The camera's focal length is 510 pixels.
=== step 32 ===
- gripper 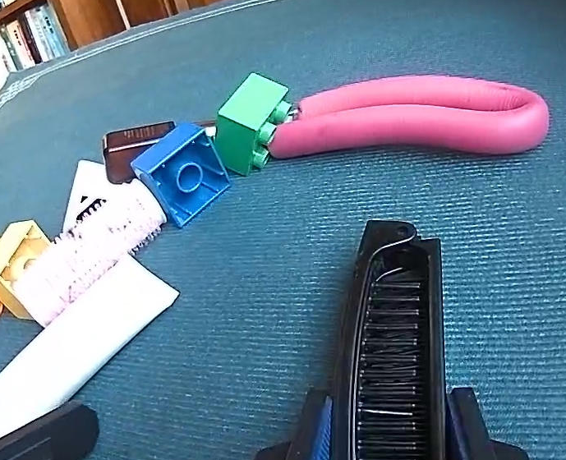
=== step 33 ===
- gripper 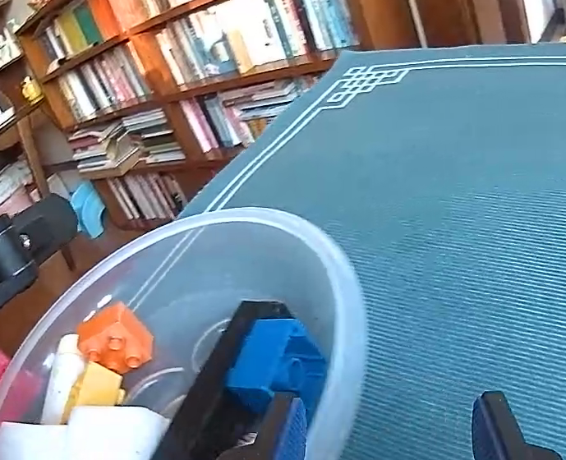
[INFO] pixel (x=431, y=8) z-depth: 112.7 centimetres
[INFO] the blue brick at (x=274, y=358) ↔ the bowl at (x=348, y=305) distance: 3.3 centimetres
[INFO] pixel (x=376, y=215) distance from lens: 27.9 centimetres
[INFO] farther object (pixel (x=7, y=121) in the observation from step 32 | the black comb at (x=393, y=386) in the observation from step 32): pixel (x=7, y=121) in the observation from step 32
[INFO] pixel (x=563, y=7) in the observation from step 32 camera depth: 28.6 centimetres
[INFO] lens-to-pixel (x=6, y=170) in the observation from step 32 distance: 36.2 centimetres
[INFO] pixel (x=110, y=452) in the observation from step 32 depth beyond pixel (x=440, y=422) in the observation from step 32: 4.1 centimetres
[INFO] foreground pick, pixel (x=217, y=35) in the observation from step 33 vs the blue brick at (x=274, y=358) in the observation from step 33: the blue brick at (x=274, y=358) in the observation from step 33
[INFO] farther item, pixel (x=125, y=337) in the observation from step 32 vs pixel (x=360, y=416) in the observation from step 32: pixel (x=125, y=337) in the observation from step 32
